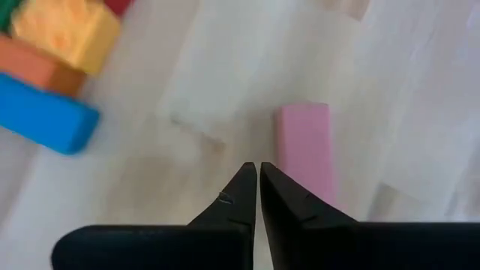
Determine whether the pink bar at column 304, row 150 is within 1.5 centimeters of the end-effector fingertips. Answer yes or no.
No.
